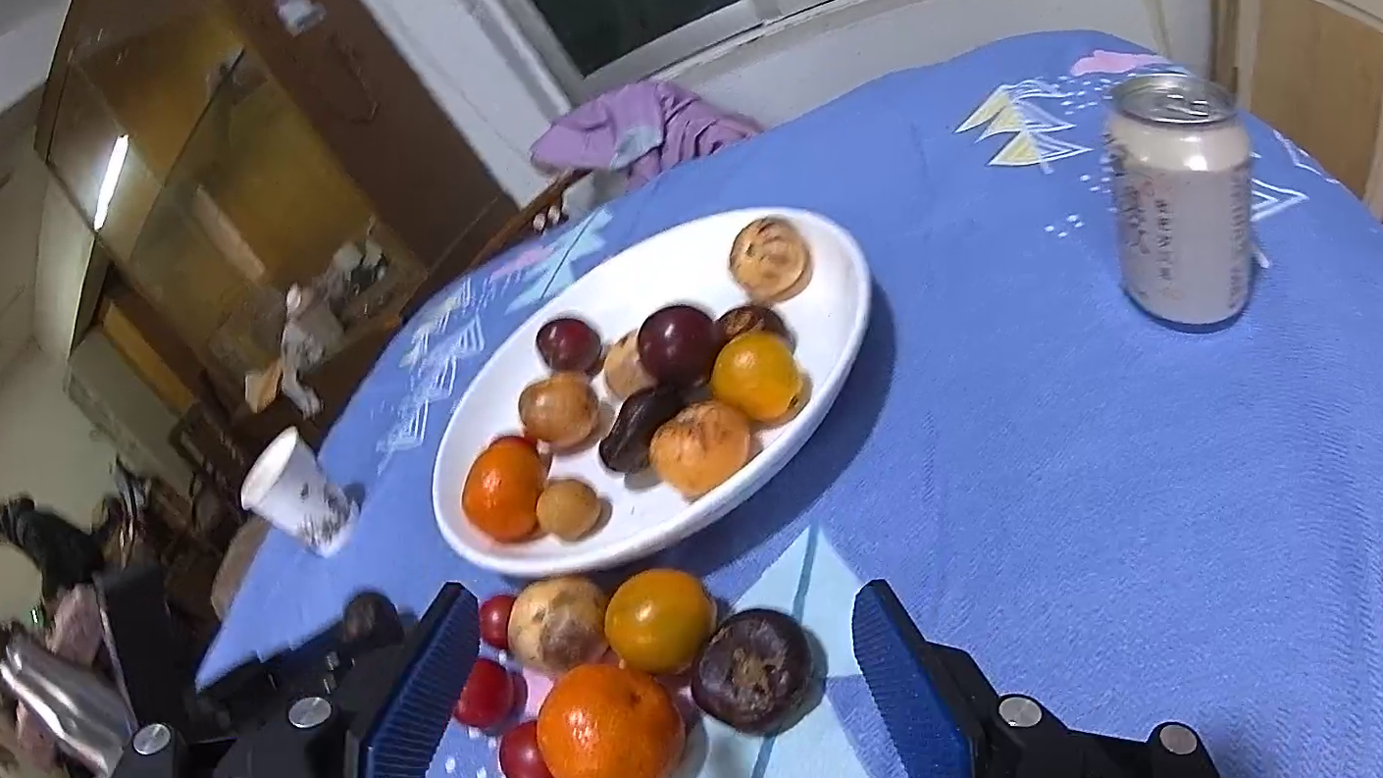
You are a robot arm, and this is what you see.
(1) Does the white oval plate located at (684, 266) appear to the left or to the right of the paper cup in the frame?
Solution: Right.
(2) Quick one: in the image, is the paper cup right of the purple cloth located at (640, 129) or left of it?
Solution: Left.
(3) Which direction, right or left, gets the paper cup over to the dark purple round fruit located at (678, 341)?
Solution: Right.
(4) If the fingers spread to 2.2 cm, is the dark purple round fruit located at (678, 341) too wide for them? Yes or no?
Solution: Yes.
